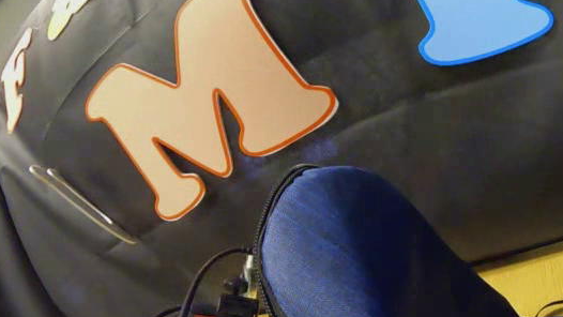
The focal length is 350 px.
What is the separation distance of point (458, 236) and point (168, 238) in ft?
1.613

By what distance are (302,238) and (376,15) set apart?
1.135 ft

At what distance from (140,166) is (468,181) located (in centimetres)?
50.5

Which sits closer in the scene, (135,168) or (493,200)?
(493,200)

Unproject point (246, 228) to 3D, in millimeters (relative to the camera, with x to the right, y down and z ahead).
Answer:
(-59, 123, 547)

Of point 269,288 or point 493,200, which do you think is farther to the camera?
point 493,200

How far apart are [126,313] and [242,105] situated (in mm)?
684

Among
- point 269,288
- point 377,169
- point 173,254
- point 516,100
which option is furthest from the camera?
point 173,254

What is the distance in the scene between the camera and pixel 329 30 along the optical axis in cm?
40.0

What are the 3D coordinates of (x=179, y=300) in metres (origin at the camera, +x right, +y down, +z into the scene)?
(-0.246, 0.317, 0.672)

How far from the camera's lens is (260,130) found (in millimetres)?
478

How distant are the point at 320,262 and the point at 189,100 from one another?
1.445 ft

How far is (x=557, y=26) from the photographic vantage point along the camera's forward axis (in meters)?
0.271

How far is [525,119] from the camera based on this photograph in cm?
32.3

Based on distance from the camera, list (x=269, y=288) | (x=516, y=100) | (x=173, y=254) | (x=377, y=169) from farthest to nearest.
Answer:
1. (x=173, y=254)
2. (x=377, y=169)
3. (x=516, y=100)
4. (x=269, y=288)

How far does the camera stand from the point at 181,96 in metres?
0.504

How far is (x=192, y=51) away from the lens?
48.3 centimetres

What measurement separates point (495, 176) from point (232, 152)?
0.361 m

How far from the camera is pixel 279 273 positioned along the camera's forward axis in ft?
0.388

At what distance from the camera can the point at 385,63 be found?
381 millimetres

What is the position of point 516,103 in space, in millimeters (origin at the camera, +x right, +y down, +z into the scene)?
(254, -88, 322)

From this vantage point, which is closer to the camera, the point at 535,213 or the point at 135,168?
the point at 535,213

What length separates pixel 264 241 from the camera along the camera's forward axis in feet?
0.418
